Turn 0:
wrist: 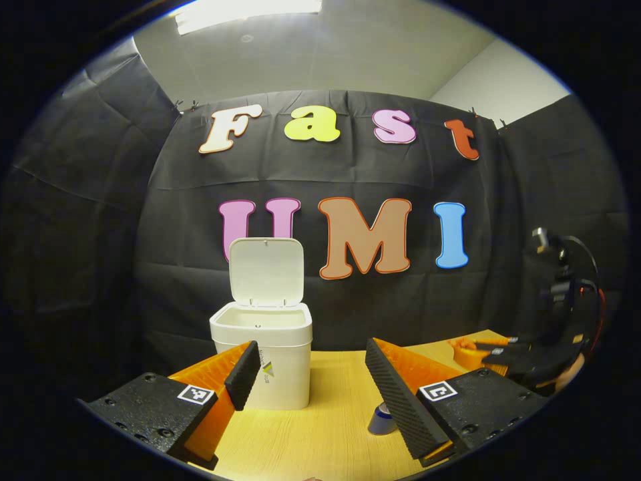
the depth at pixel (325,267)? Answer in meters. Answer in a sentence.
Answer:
Pixel (325,267) sits 0.688 m from the camera.
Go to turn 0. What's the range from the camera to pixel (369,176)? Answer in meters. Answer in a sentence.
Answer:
Pixel (369,176) lies at roughly 0.712 m from the camera.
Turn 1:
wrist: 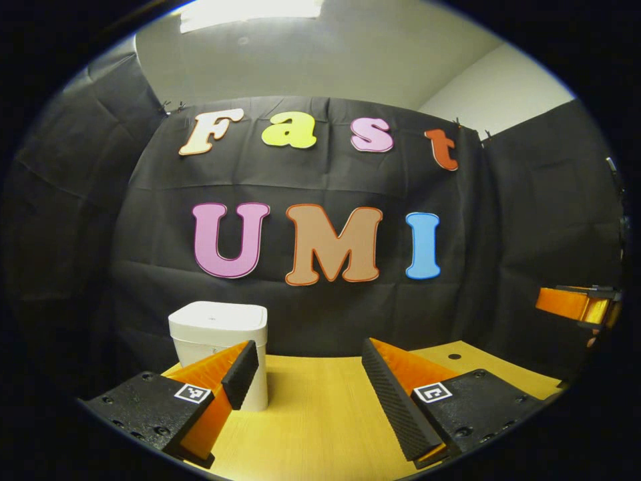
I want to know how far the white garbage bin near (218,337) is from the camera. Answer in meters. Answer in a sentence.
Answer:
The camera is separated from the white garbage bin near (218,337) by 0.299 m.
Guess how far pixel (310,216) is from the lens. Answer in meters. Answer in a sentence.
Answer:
From the viewpoint of this photo, pixel (310,216) is 0.668 m away.
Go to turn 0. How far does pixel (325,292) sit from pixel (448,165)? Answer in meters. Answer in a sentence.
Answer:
The real-world distance between pixel (448,165) and pixel (325,292) is approximately 0.737 m.
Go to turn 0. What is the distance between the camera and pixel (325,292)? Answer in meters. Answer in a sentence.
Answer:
From the lens, pixel (325,292) is about 0.699 m away.
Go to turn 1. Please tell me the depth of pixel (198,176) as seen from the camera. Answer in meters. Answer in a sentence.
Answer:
Measured from the camera, pixel (198,176) is 0.705 m away.
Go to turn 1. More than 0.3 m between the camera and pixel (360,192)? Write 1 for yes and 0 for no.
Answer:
1
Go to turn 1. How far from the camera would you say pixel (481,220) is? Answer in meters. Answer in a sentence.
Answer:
Pixel (481,220) lies at roughly 0.707 m from the camera.
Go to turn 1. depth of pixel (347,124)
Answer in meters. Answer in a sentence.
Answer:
Pixel (347,124) has a depth from the camera of 0.773 m.
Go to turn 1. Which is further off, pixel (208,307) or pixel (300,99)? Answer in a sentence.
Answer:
Between pixel (208,307) and pixel (300,99), the object deeper in the scene is pixel (300,99).
